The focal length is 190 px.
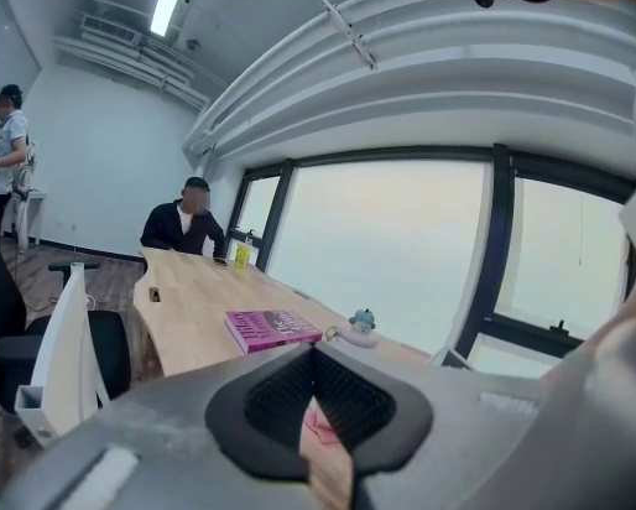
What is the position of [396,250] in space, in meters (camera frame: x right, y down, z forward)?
(0.465, -0.023, 1.068)

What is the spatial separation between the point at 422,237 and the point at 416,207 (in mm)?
182

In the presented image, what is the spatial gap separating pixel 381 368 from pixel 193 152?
3566mm

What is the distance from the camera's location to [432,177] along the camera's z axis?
0.972m

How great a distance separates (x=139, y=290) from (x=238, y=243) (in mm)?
1783

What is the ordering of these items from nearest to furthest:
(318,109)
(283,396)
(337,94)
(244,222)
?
(283,396), (337,94), (318,109), (244,222)

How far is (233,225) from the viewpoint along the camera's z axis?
2.225 metres

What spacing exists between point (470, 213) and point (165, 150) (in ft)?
12.018

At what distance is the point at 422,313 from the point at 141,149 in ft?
12.330

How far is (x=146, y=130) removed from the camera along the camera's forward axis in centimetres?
178.2

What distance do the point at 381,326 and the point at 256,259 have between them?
1.219 metres

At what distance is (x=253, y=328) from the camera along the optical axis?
438 millimetres

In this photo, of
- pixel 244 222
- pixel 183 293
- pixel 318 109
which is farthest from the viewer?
pixel 244 222

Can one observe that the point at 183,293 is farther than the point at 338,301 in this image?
No

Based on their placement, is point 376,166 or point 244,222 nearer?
point 376,166

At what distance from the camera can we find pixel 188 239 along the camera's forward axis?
1.090 m

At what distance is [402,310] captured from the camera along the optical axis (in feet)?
3.280

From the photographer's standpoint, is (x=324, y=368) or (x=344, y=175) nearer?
(x=324, y=368)

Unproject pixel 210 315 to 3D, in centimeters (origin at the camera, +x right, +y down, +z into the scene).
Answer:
(-30.7, 17.8, 48.1)

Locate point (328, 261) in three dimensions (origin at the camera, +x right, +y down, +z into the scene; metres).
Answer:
(0.077, 0.050, 1.354)

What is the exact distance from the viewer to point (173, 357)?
0.273 meters

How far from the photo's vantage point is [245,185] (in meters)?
2.180

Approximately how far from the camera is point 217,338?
38.8 cm
